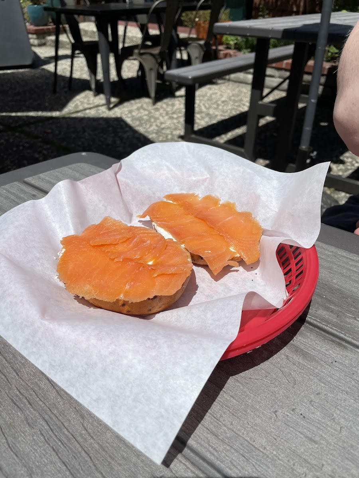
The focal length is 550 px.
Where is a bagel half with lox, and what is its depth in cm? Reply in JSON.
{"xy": [124, 267], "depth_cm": 43.0}
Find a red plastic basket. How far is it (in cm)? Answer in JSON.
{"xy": [291, 308], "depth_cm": 40.8}
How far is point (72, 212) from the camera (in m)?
0.500
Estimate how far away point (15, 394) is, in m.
0.386
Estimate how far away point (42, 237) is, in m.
0.470
